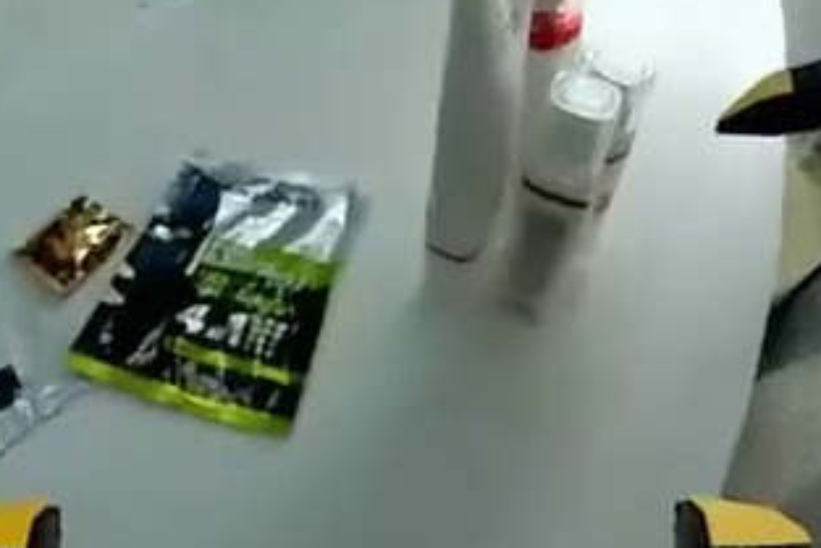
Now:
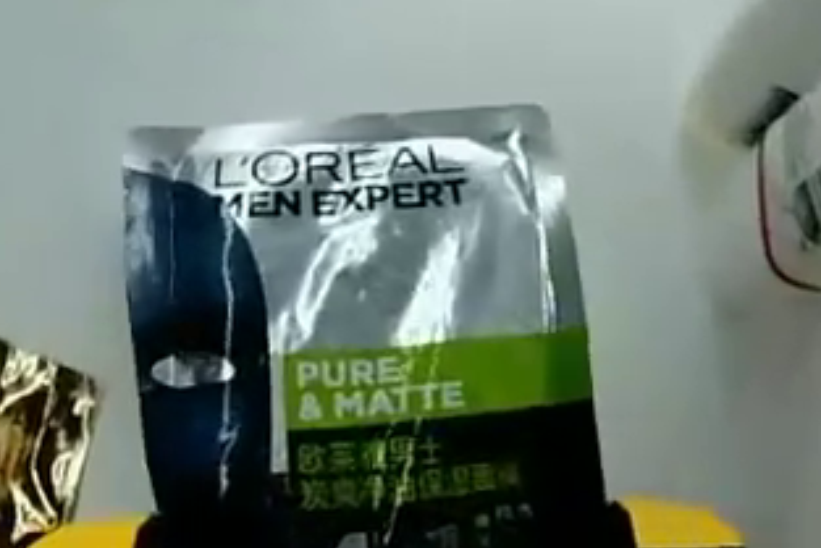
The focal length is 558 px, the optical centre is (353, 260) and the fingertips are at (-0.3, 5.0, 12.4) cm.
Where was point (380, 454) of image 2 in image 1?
[229, 280]
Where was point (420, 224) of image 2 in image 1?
[290, 209]
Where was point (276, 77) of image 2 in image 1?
[282, 147]
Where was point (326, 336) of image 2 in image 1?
[231, 235]
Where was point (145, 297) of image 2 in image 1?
[168, 204]
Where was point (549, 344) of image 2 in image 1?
[318, 266]
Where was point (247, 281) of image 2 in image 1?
[211, 209]
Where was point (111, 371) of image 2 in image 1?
[138, 224]
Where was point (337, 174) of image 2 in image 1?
[267, 183]
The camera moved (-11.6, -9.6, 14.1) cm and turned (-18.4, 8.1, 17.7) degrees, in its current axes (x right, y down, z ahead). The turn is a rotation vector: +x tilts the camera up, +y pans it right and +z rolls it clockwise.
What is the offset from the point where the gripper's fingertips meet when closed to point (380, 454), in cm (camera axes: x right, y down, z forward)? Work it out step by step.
Same point in image 1: (229, 280)
Lens distortion: small
With the camera's turn undone = (229, 280) rotated by (18.4, -8.1, -17.7) degrees = (123, 149)
Shift in y = 149 - 454 = -305 px
Pixels from centre = 149 - 260 = -111 px
Depth = (focal length × move down - pixels from centre × move ahead) / shift = (558 × (-9.6) - (-111) × 14.1) / (-305) = (-5356.8 - (-1565.1)) / (-305) = -3791.7 / (-305) = 12.4 cm
Right of the camera ≈ 0.6 cm
Down from the camera ≈ 4.5 cm
From the fingertips = (right, down, depth) - fingertips = (0.6, 4.5, 12.4) - (-0.3, 5.0, 12.4) = (0.9, -0.5, 0.0) cm
Would closing now pinch that exact spot? yes
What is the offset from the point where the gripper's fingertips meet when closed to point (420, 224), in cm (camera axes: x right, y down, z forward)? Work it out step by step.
Same point in image 1: (290, 209)
Lens distortion: small
With the camera's turn undone = (290, 209) rotated by (18.4, -8.1, -17.7) degrees = (157, 52)
Shift in x = 157 - 420 = -263 px
Pixels from centre = 157 - 353 = -196 px
Depth = (focal length × move right - pixels from centre × move ahead) / shift = (558 × (-11.6) - (-196) × 14.1) / (-263) = (-6472.8 - (-2763.6)) / (-263) = -3709.2 / (-263) = 14.1 cm
Right of the camera = (x - centre x) × depth / focal length = (420 - 353) × 14.1 / 558 = 1.7 cm
Down from the camera = (y - centre y) × depth / focal length = (224 - 260) × 14.1 / 558 = -0.9 cm
From the fingertips = (right, down, depth) - fingertips = (1.7, -0.9, 14.1) - (-0.3, 5.0, 12.4) = (2.0, -5.9, 1.7) cm
Would closing now pinch that exact spot? no
